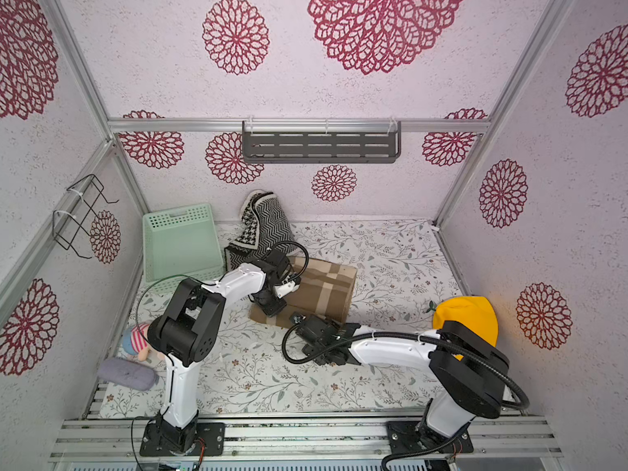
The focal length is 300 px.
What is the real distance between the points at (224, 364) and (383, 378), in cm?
45.3
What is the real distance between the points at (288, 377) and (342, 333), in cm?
29.0
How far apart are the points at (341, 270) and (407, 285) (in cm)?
22.9
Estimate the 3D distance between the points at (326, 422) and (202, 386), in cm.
34.6
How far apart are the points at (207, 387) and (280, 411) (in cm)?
21.0
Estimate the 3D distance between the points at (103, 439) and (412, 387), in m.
0.821
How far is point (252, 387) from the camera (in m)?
0.842
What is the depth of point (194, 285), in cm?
55.5
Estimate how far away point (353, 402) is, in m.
0.815
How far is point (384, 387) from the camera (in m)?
0.840
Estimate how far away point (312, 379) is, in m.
0.853
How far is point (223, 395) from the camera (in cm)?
82.5
